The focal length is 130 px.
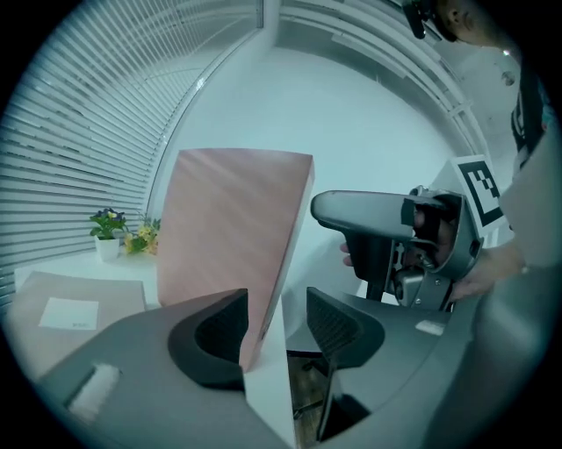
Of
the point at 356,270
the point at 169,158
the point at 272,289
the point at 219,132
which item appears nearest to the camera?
the point at 272,289

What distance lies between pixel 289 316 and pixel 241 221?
2.918ft

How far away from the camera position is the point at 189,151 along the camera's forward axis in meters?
0.177

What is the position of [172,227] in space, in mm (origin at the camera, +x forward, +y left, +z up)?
(174, 175, -7)

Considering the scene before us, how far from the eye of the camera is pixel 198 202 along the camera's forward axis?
0.525ft

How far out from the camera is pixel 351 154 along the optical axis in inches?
29.52

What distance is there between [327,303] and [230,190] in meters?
0.145

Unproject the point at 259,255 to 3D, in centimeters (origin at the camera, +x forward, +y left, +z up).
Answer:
(13.2, 2.4, -3.4)

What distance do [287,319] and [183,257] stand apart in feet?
2.860

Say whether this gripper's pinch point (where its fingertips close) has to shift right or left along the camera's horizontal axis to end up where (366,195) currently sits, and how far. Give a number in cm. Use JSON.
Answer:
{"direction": "right", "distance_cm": 5.0}

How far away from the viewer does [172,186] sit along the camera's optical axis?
182mm

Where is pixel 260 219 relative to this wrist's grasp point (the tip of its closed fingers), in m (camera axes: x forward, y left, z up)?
(0.024, 0.031, 0.057)

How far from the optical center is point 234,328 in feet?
0.244

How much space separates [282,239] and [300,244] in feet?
2.113

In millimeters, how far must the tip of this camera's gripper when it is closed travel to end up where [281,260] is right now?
30

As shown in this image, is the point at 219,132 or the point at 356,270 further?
the point at 219,132

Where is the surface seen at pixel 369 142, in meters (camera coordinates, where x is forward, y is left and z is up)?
(0.756, -0.615, 0.574)

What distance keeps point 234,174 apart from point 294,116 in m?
0.867

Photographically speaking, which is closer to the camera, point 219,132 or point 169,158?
point 169,158

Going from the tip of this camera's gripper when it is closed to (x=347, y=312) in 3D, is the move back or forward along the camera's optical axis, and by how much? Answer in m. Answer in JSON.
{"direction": "back", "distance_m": 0.053}

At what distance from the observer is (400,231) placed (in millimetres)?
71

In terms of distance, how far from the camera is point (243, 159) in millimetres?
146

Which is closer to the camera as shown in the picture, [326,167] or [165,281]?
[165,281]

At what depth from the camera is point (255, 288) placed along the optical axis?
0.131 m

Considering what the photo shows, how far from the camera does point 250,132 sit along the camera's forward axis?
2.312ft

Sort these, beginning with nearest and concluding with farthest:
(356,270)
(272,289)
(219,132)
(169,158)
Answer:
(272,289)
(356,270)
(169,158)
(219,132)

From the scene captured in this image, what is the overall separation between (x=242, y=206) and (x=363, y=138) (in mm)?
1035
